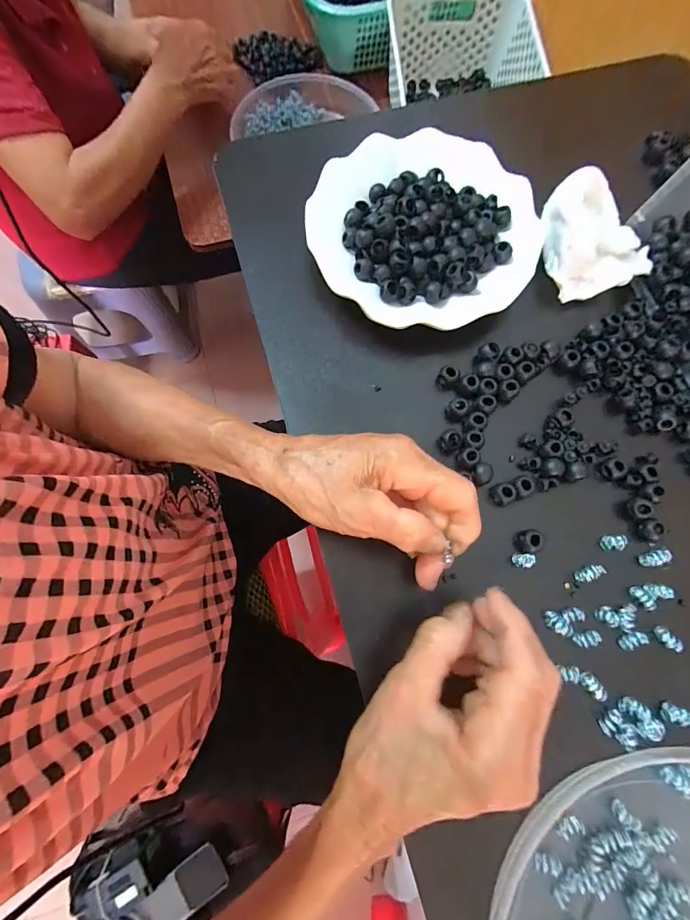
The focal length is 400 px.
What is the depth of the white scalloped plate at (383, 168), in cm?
31.4
